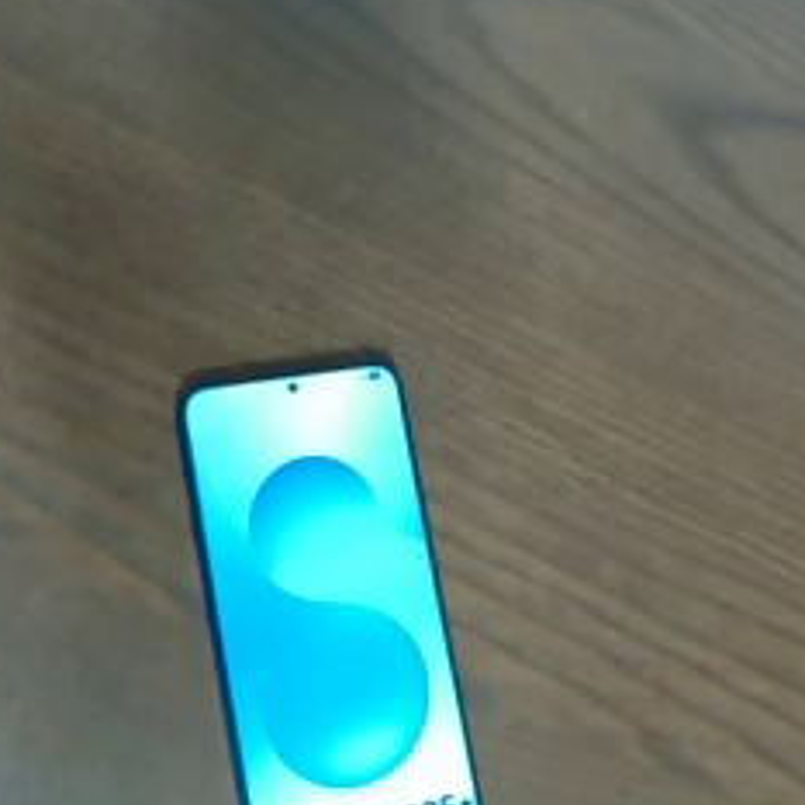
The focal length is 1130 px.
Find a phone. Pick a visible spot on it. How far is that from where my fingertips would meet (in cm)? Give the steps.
Where the fingertips would meet: pixel (392, 750), depth: about 9.5 cm
Phone: pixel (312, 537), depth: about 35.2 cm
Forward = object depth - fingertip depth = 35.2 - 9.5 = 25.7 cm
Right of the fingertips: about -2.7 cm
Down from the fingertips: about 2.4 cm
Straight-line distance = sqrt(forward^2 + right^2 + down^2) = sqrt(25.7^2 + (-2.7)^2 + 2.4^2) = 26.0 cm
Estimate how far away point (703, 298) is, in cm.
44.2
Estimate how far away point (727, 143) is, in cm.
46.4
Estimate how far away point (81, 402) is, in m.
0.342
